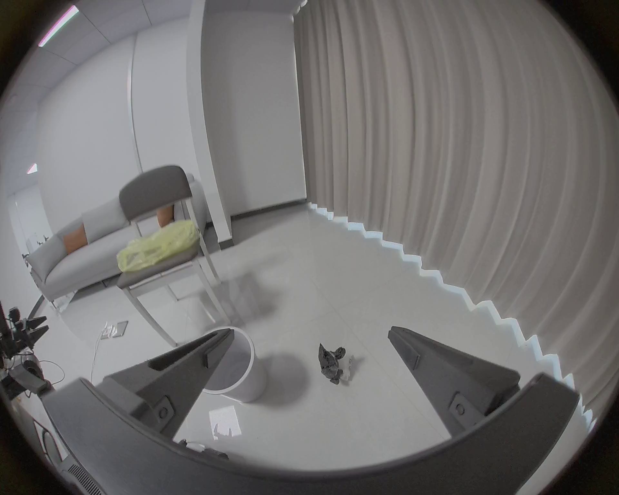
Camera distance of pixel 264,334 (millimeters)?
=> 733
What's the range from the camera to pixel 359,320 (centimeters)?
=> 75.8
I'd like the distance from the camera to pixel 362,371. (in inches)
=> 21.7
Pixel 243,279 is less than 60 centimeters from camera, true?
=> No
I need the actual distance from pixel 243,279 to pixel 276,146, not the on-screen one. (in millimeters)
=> 1709
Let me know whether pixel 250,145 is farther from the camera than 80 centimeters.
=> Yes
